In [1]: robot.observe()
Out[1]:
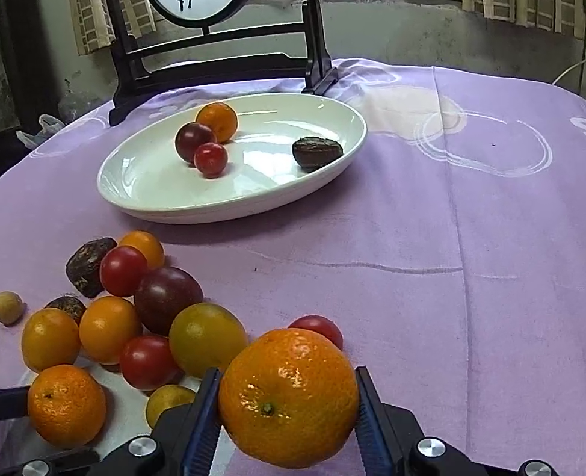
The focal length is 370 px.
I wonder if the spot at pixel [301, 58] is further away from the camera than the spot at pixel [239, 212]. yes
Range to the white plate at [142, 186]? 0.338 m
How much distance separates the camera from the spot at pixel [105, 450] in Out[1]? 0.145 m
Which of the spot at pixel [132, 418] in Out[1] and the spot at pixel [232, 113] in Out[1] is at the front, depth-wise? the spot at pixel [132, 418] in Out[1]
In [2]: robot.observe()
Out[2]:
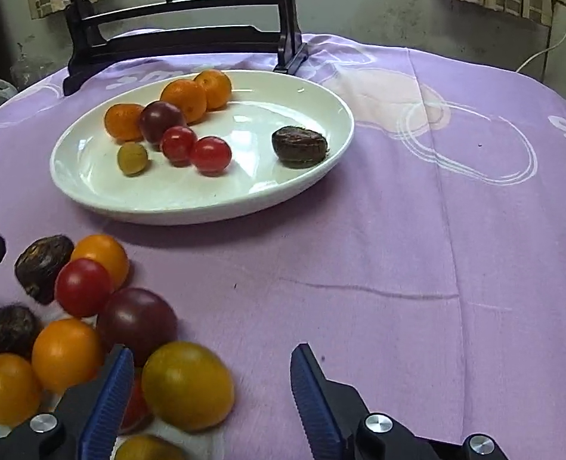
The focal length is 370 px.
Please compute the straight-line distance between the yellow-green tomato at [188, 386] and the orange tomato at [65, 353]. 0.061 m
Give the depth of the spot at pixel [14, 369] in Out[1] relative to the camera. 0.188 m
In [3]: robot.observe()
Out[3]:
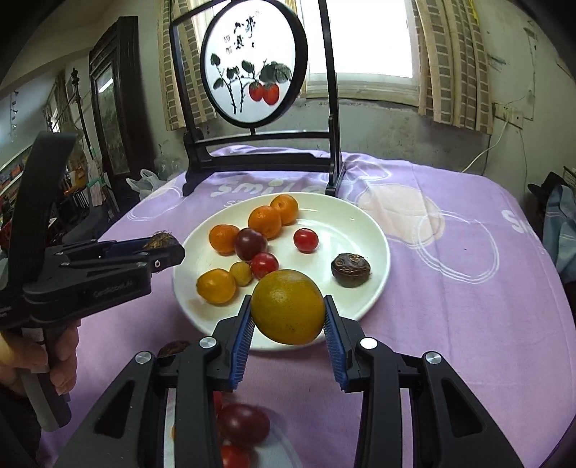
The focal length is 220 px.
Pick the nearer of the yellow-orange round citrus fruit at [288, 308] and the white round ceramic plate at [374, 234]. the yellow-orange round citrus fruit
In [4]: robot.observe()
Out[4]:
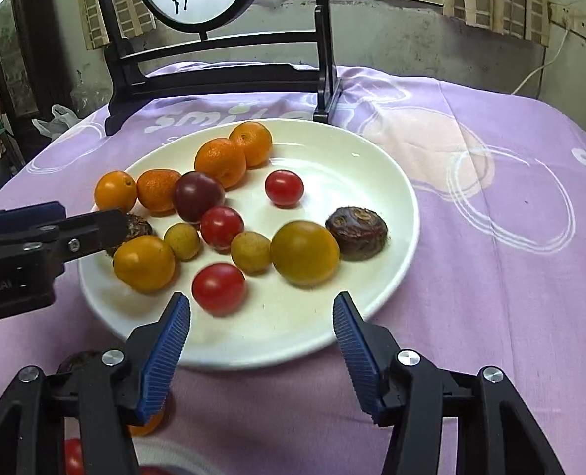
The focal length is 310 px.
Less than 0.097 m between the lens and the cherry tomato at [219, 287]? no
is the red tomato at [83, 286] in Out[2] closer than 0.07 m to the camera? no
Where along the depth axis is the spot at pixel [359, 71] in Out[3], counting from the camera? 0.726 m
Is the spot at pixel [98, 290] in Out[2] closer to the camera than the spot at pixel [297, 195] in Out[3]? yes
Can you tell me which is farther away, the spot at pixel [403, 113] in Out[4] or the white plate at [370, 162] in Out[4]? the spot at pixel [403, 113] in Out[4]
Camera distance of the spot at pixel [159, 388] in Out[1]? 0.153 m
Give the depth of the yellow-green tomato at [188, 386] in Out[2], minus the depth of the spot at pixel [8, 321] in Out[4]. -0.046 m
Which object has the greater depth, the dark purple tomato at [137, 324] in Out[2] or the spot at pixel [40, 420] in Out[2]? the dark purple tomato at [137, 324] in Out[2]
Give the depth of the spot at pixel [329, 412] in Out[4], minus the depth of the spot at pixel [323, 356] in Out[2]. -0.031 m
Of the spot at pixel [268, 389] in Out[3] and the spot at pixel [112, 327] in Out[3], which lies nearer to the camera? the spot at pixel [268, 389] in Out[3]
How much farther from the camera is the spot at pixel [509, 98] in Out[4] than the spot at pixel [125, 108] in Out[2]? 0.065 m
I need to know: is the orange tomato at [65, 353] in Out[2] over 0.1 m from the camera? yes
